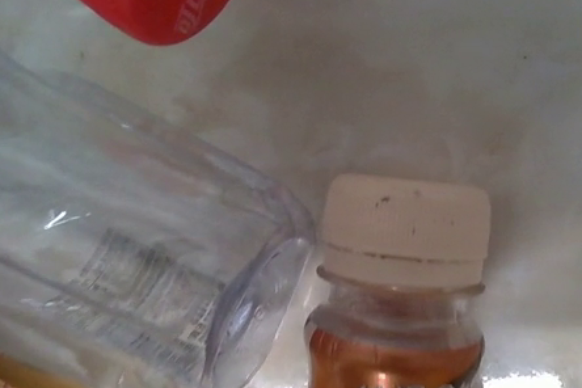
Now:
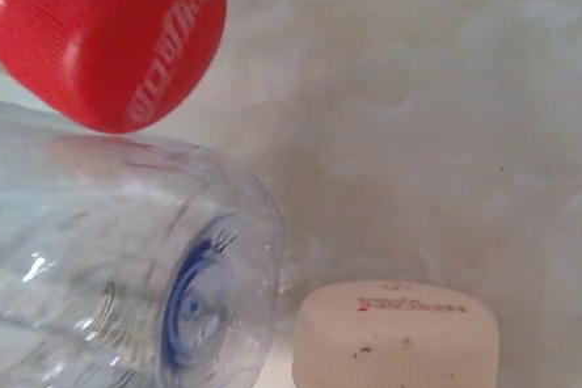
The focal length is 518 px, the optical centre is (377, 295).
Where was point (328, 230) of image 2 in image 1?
[358, 118]
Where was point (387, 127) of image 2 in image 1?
[418, 15]
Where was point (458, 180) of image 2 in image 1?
[483, 67]
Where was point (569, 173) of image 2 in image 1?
out of view
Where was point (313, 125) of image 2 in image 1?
[348, 13]
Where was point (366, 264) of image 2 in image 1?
[393, 151]
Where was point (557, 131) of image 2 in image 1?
[577, 19]
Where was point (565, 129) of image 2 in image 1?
out of view
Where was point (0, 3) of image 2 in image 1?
out of view
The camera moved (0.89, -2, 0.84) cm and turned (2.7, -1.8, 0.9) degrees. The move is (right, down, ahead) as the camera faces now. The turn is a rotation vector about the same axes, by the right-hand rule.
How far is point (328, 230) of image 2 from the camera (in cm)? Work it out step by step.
Match in image 1: (358, 118)
Lens distortion: small
Corrected for the turn = (358, 118) rotated by (-2.7, 1.8, -0.9) degrees = (372, 145)
Disparity in y = 145 - 230 = -85 px
Pixels from centre = 145 - 295 = -150 px
Depth = (focal length * move down - pixels from centre * move ahead) / disparity = (518 * (-2) - (-150) * 0.84) / (-85) = (-1036 - (-126)) / (-85) = -910 / (-85) = 10.7 cm
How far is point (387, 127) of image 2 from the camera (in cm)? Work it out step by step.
Match in image 1: (418, 15)
Lens distortion: small
Corrected for the turn = (418, 15) rotated by (-2.7, 1.8, -0.9) degrees = (429, 44)
Disparity in y = 44 - 127 = -83 px
Pixels from centre = 44 - 295 = -251 px
Depth = (focal length * move down - pixels from centre * move ahead) / disparity = (518 * (-2) - (-251) * 0.84) / (-83) = (-1036 - (-210.84)) / (-83) = -825.16 / (-83) = 9.9 cm
